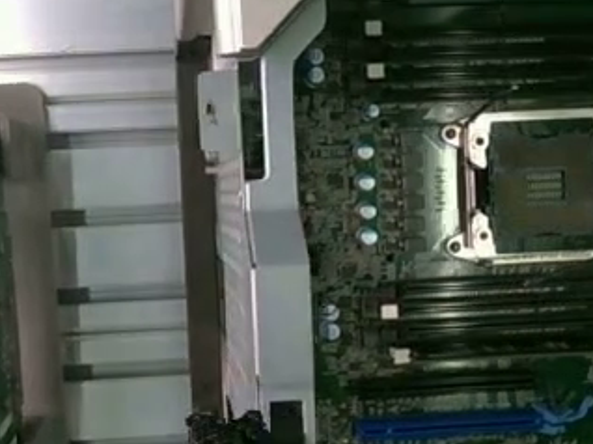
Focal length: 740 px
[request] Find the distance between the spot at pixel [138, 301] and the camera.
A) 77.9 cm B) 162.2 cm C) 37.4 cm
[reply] C)
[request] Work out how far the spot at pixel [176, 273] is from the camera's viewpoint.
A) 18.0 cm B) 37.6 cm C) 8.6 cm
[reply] B)
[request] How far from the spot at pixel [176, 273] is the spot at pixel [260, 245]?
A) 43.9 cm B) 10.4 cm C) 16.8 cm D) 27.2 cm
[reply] C)
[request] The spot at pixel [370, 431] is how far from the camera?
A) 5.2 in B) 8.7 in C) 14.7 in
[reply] C)
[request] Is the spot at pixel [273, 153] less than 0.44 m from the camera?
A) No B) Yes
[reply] B)
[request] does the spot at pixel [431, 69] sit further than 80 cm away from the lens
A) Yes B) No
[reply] B)
